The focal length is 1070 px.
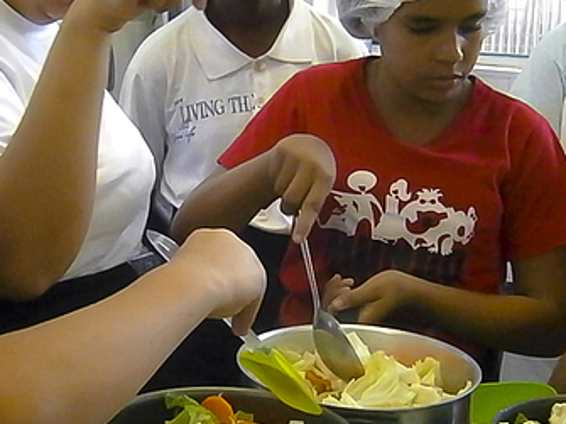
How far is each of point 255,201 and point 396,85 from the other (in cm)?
25

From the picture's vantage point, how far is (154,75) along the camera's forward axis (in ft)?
6.49

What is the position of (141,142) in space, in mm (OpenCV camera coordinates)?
(-166, -81, 1240)

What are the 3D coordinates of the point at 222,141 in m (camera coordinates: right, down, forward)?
(-0.11, -0.13, 1.91)

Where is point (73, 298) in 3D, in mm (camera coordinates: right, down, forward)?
(-222, 91, 1129)

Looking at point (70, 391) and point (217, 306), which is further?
point (217, 306)

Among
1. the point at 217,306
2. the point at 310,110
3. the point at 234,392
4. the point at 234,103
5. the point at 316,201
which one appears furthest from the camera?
the point at 234,103

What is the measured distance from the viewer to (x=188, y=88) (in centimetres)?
196

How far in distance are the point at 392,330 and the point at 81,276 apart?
0.33 metres

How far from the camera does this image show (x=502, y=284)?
1328mm

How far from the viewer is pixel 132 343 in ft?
2.33

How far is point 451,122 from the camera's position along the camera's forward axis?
4.44 feet

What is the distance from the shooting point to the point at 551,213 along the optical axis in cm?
130

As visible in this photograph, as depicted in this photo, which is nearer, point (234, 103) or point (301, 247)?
point (301, 247)

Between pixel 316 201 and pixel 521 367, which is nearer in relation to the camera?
pixel 316 201

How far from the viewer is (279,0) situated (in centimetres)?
202

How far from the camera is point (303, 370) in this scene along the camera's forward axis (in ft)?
3.33

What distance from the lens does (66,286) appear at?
113cm

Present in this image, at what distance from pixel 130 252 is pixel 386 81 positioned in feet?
1.37

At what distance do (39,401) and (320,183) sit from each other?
1.86 ft

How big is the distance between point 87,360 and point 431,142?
75cm

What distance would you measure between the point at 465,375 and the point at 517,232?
338 mm

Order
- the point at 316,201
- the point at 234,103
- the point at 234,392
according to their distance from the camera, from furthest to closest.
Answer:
the point at 234,103 > the point at 316,201 > the point at 234,392
